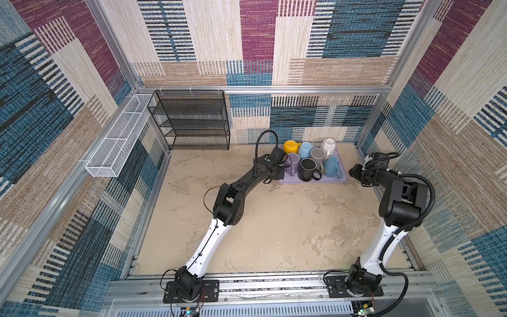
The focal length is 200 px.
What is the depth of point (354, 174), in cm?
95.1
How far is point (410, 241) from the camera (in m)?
0.876
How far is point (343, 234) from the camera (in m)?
0.884
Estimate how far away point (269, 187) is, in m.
1.045
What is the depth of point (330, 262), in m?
0.813
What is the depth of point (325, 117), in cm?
113.7
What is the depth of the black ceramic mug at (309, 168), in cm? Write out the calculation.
Physical span ≈ 12.2 cm
Edges: (308, 157), (310, 180)
Span in the image = √((310 − 308)² + (180 − 157)²) = 23 px
Depth = focal length × physical span ÷ span in the image = 200 × 12.2 ÷ 23 = 106.1 cm
